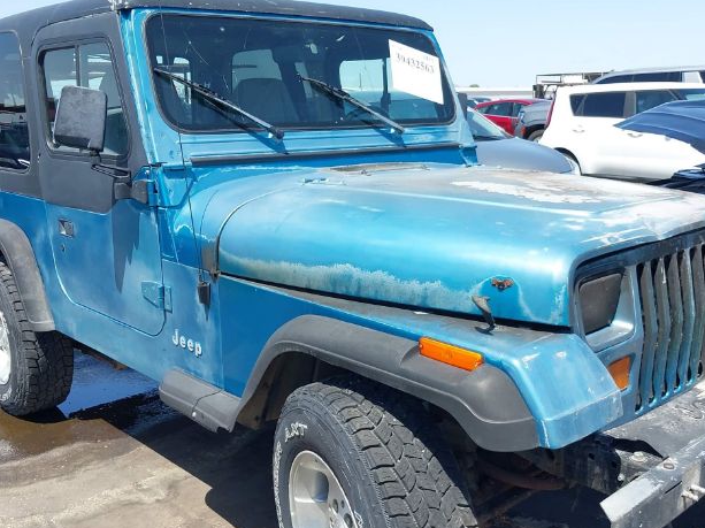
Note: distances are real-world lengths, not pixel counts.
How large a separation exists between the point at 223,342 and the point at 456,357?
1138 mm

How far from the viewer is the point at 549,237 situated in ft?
7.45

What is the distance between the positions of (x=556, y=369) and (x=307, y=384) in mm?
938

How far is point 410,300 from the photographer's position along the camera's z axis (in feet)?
7.91

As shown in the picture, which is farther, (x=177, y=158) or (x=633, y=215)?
(x=177, y=158)

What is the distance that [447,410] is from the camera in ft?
6.88

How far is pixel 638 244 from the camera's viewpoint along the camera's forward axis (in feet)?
7.65

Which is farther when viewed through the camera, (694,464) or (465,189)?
(465,189)

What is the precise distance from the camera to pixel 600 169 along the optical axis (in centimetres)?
1071

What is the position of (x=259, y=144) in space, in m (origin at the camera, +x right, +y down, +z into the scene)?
(-0.38, -0.49, 3.37)

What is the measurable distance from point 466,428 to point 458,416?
0.04 meters

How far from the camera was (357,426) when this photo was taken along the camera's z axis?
92.1 inches

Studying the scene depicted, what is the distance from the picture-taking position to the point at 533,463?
2367 millimetres

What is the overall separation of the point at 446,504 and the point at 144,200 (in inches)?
66.9

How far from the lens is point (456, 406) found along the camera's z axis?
80.8 inches

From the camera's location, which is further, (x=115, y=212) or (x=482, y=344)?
(x=115, y=212)

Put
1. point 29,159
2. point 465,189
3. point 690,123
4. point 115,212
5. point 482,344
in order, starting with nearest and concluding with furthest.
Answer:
point 482,344 → point 465,189 → point 115,212 → point 29,159 → point 690,123

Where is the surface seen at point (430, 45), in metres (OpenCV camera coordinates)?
(0.40, -1.11, 4.16)

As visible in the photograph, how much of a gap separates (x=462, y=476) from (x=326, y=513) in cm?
59

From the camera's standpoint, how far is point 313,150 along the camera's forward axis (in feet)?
11.5

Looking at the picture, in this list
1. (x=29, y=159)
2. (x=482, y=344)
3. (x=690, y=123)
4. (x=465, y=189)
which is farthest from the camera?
(x=690, y=123)

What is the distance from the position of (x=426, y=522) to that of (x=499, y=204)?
104 centimetres

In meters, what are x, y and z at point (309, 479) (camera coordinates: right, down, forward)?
(-0.14, 0.72, 2.70)
